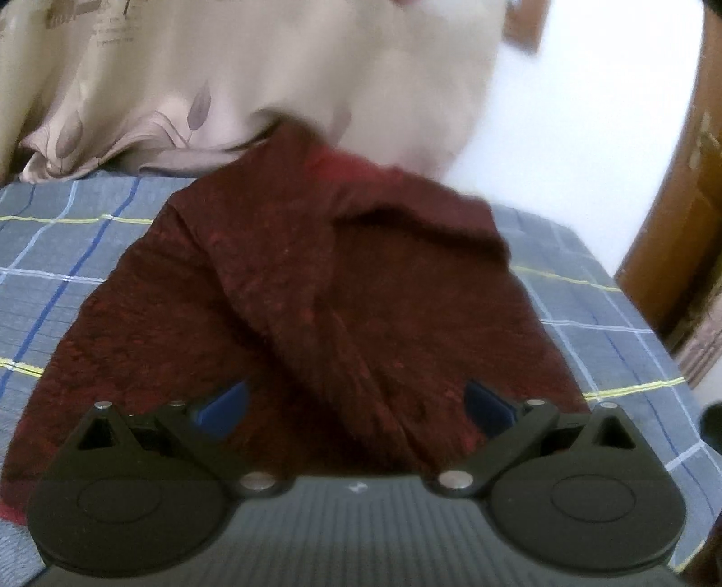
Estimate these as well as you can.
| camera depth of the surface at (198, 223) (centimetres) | 27.6 |
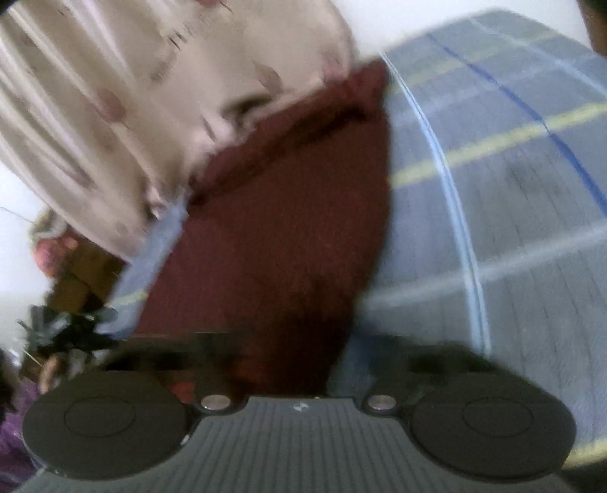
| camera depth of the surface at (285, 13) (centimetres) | 42.6 |
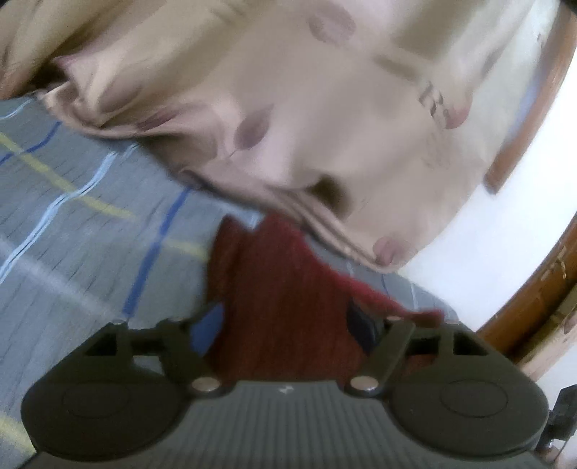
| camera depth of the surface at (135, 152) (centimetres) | 29.5 |
